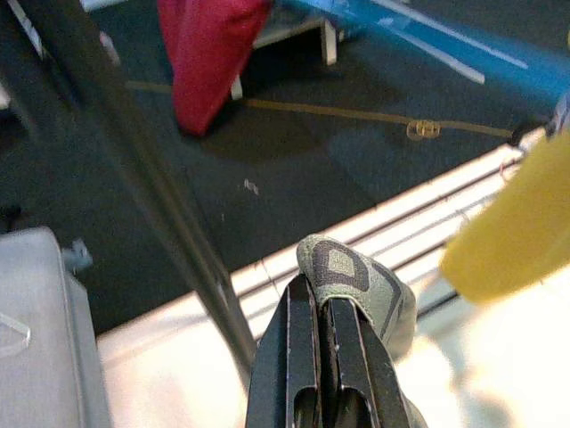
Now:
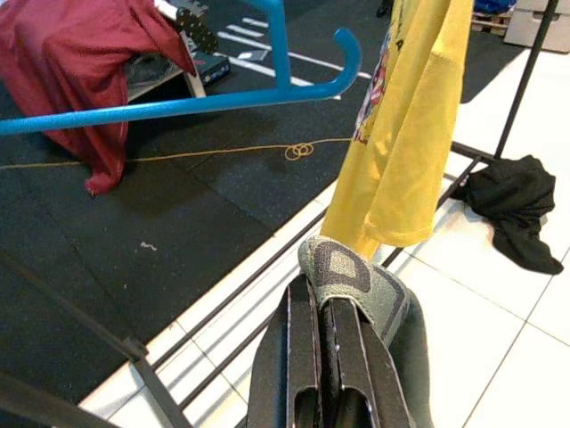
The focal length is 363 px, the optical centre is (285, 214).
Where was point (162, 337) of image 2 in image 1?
[246, 272]
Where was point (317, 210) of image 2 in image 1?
[429, 195]
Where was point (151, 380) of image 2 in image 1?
[235, 307]
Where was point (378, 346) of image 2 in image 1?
on the gripper
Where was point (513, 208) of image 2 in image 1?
out of view
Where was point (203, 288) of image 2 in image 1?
[295, 239]
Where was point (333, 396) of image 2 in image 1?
on the gripper
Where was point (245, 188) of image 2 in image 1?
[356, 154]
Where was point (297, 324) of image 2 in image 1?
on the gripper
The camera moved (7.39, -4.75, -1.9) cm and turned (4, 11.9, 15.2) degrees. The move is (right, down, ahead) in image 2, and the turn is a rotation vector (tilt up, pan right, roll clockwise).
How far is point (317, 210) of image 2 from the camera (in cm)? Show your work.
In image 1: (429, 195)
Lens distortion: small
With the camera's turn undone = (429, 195) rotated by (-4, -11.9, -15.2) degrees = (342, 195)
Parallax in x = 342 − 317 = 25 px
Pixels from centre = 342 − 285 = 57 px
Depth = (focal length × move right − pixels from centre × move ahead) ÷ parallax = (363 × 7.39 − 57 × (-1.9)) ÷ 25 = (2682.57 − (-108.3)) ÷ 25 = 2790.87 ÷ 25 = 111.6 cm
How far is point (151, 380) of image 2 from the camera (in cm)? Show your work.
In image 1: (235, 307)
Lens distortion: small
With the camera's turn undone = (235, 307) rotated by (-4, -11.9, -15.2) degrees = (186, 360)
Parallax in x = 186 − 151 = 35 px
Pixels from centre = 186 − 285 = -99 px
Depth = (focal length × move right − pixels from centre × move ahead) ÷ parallax = (363 × 7.39 − (-99) × (-1.9)) ÷ 35 = (2682.57 − 188.1) ÷ 35 = 2494.47 ÷ 35 = 71.3 cm
